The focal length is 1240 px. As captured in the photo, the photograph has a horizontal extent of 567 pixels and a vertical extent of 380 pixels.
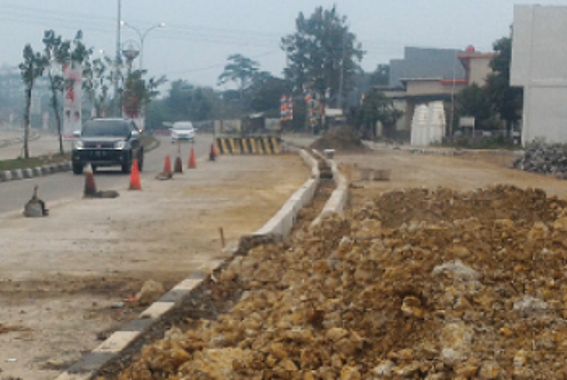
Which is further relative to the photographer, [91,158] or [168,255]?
[91,158]

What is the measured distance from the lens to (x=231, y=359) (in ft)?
15.4

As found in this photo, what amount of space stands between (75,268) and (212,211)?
746 cm

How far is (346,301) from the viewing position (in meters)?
6.27

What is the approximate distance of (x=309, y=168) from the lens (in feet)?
121

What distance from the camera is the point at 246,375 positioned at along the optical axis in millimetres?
4599

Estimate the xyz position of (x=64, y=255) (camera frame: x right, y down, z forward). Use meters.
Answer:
(-2.18, 0.65, 12.28)

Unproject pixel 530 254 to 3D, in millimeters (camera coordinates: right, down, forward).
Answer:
(1384, 368, 7240)

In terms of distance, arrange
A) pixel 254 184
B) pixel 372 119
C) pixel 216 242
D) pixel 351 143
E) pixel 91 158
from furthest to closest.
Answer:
pixel 372 119 > pixel 351 143 > pixel 91 158 > pixel 254 184 > pixel 216 242

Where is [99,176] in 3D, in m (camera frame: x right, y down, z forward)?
(-4.74, -0.37, 32.01)

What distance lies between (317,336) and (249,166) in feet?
108

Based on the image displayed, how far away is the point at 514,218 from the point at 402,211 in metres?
1.67

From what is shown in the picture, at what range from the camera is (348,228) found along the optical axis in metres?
11.3

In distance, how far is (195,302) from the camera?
8803 millimetres

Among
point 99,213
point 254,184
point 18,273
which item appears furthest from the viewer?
point 254,184

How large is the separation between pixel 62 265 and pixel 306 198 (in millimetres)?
9676

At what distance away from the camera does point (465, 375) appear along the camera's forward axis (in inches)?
175

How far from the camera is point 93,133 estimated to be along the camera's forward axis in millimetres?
33140

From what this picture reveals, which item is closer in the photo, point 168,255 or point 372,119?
point 168,255

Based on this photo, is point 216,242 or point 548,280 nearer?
point 548,280

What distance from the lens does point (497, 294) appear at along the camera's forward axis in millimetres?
5963

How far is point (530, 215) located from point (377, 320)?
7.55 m

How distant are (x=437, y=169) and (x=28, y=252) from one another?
2274 cm
